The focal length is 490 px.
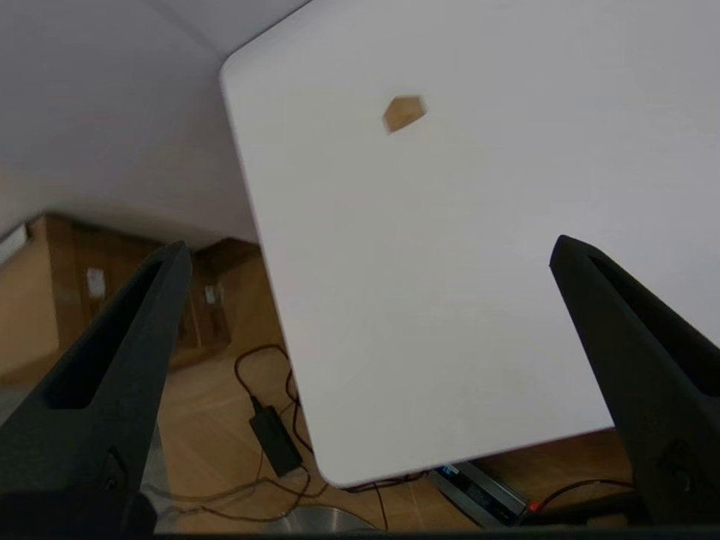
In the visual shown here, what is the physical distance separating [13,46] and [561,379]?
2.378 feet

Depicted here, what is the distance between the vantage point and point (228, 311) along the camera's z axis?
61.52 inches

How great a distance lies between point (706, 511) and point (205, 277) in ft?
5.128

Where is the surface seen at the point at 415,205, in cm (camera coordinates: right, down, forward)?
(6.1, -7.2, 54.8)

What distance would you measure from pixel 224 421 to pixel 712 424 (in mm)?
1587

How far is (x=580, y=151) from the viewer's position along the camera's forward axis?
485 mm

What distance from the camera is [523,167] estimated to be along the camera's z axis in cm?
50.5

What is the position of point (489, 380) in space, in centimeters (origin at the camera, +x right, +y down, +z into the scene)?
(12.9, 11.2, 49.0)

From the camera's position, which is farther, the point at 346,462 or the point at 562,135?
the point at 346,462

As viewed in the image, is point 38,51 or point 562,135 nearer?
point 562,135

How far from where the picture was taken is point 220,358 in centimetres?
154.9

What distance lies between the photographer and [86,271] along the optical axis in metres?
1.084

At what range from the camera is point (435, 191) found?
0.541 meters

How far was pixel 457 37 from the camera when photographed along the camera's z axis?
55.5 centimetres

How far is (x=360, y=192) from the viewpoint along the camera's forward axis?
0.579 metres

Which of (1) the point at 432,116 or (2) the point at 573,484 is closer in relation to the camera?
(1) the point at 432,116

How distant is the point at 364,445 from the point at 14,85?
25.39 inches
